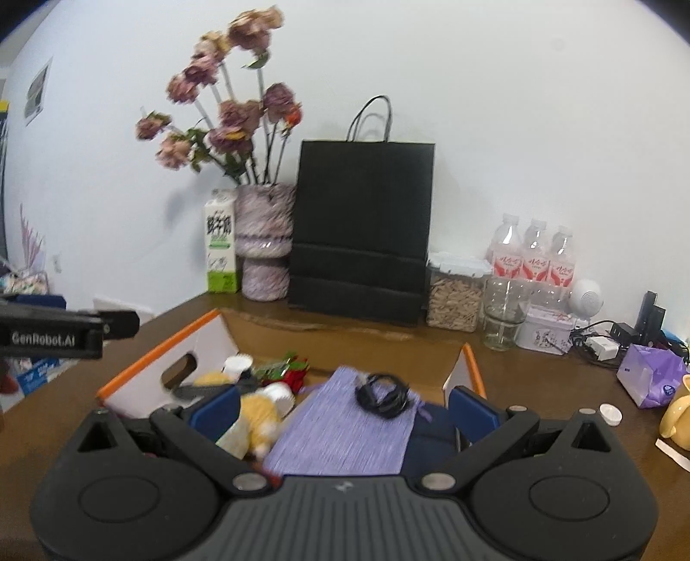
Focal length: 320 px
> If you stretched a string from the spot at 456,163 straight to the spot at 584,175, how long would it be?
28.2cm
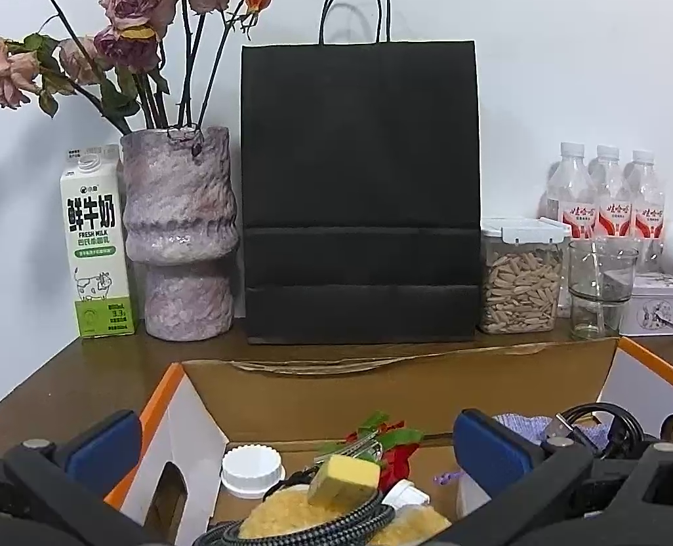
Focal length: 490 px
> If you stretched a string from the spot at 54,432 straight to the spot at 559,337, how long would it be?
52.4cm
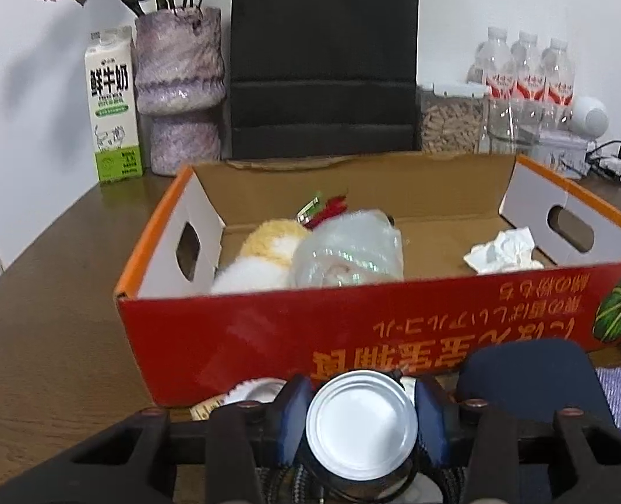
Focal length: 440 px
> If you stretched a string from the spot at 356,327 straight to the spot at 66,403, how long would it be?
17.9cm
